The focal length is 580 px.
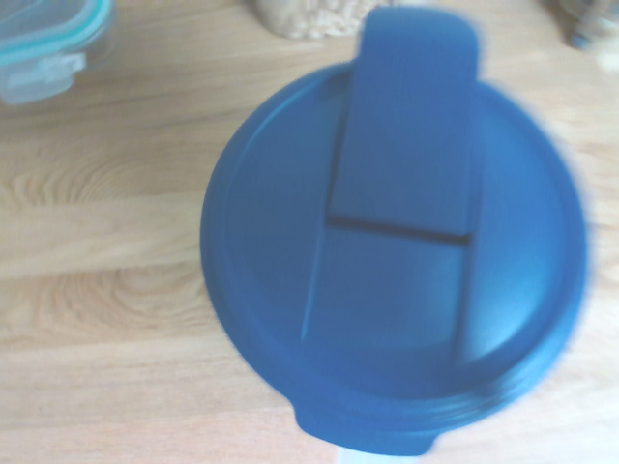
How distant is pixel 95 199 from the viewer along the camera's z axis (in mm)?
421

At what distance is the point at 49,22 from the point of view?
0.39m

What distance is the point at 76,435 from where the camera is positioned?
15.35 inches

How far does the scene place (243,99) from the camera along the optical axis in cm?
43.5

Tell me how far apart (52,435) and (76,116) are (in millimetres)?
223

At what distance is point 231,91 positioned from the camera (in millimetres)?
437

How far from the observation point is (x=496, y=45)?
0.44 metres

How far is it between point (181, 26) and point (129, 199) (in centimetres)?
13.9

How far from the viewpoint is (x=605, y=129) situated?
42.9cm

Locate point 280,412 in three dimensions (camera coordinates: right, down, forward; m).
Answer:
(-0.020, 0.123, 0.389)

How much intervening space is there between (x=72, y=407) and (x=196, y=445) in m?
0.09

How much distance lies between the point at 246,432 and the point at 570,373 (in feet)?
0.72

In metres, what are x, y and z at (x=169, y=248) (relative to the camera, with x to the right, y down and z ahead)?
(-0.099, 0.016, 0.412)

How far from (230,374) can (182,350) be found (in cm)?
3.7

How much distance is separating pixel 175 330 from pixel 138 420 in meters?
0.06

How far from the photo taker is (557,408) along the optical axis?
0.39m

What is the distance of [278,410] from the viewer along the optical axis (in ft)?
1.28

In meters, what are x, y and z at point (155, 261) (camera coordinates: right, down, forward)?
(-0.109, 0.024, 0.411)
